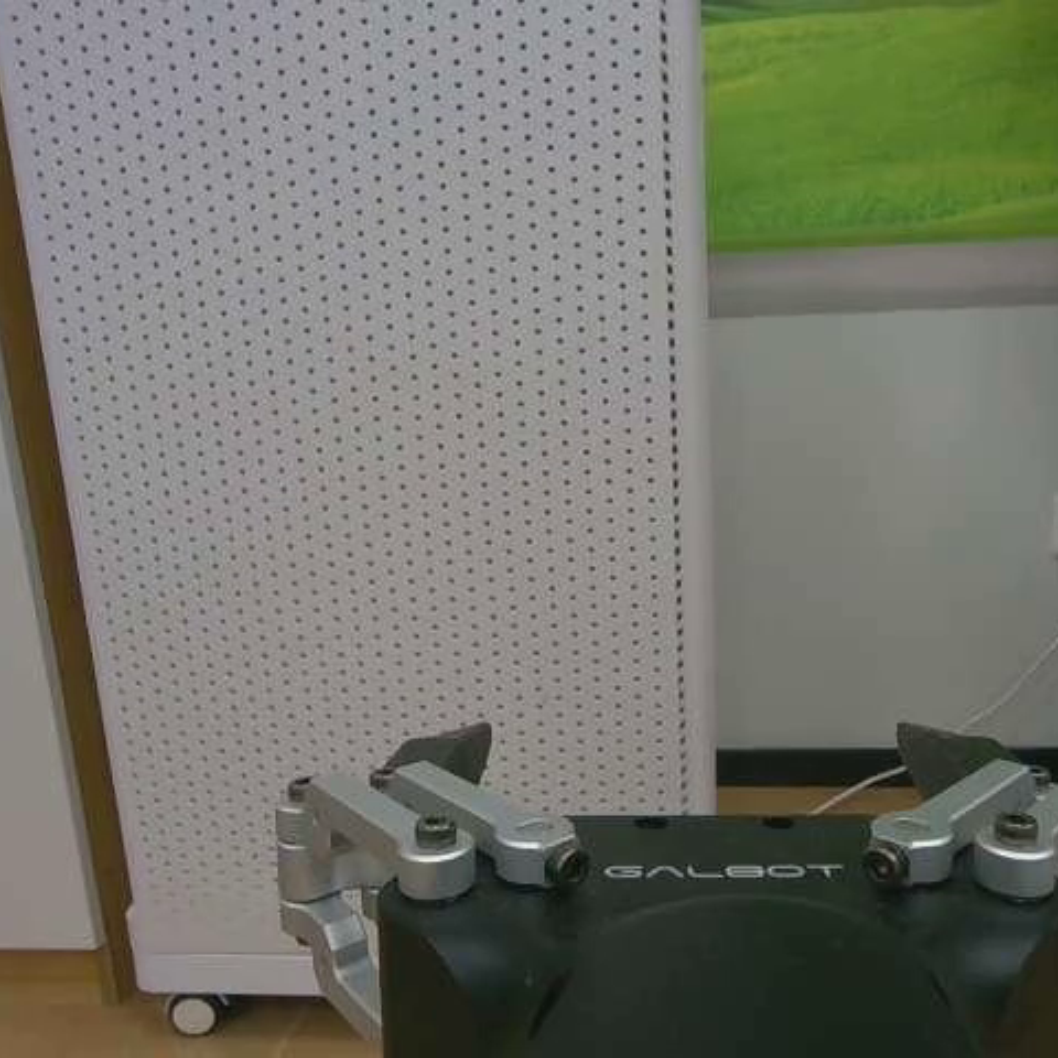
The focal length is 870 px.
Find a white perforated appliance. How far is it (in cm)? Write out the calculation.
Pixel: (366, 254)
Endpoints: (70, 498), (704, 480)
Size in the image = √((704 - 70)² + (498 - 480)²) = 634 px
True size ≈ 54.1 cm
Distance = focal length × true size / size in the image = 870 × 54.1 / 634 = 74.2 cm
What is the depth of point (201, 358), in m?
0.704
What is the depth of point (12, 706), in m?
0.809
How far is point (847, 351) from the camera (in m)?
1.170
